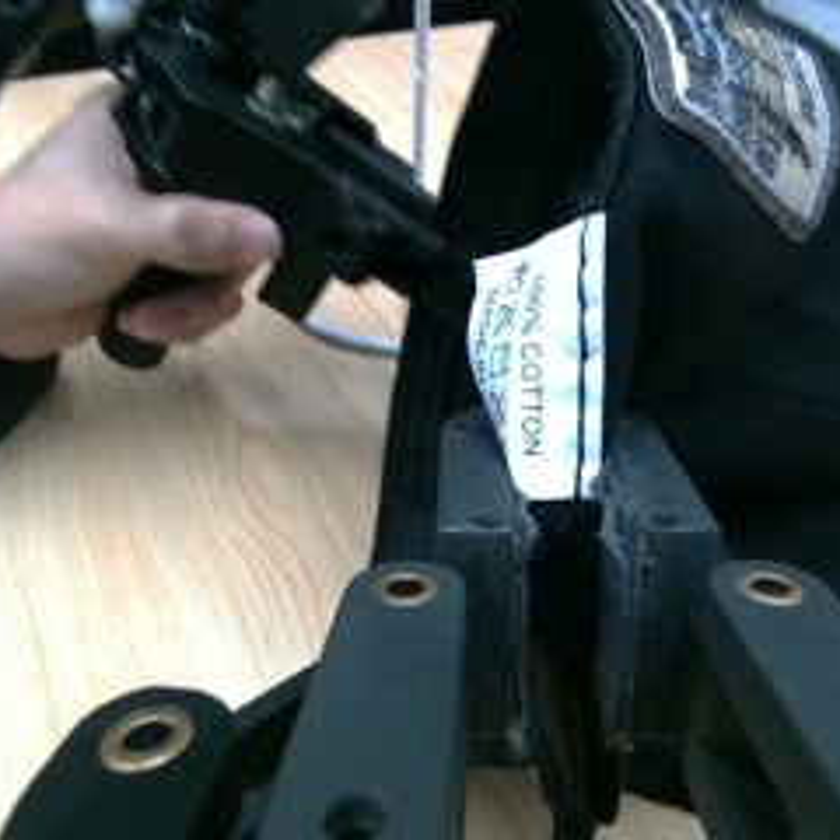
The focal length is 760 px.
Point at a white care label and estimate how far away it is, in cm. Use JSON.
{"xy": [544, 358], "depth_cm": 9.0}
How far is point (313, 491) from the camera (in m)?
0.257
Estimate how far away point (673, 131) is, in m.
0.088
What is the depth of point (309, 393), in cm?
29.4
